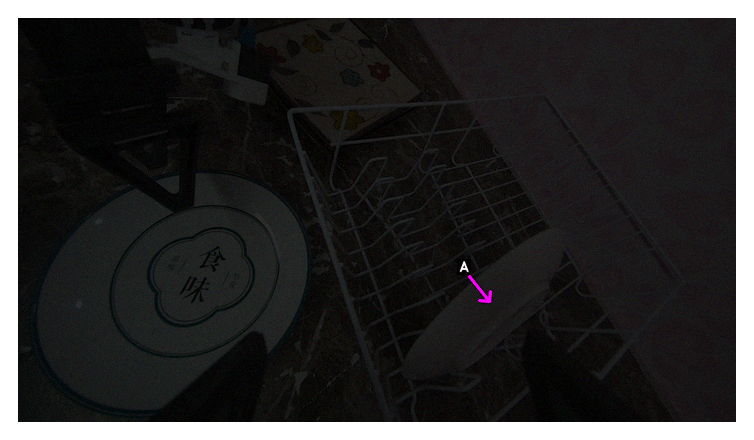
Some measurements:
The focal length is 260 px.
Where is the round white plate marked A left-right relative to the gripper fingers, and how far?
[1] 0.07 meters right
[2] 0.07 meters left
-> 1
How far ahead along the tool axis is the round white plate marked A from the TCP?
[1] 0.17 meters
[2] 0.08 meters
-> 2
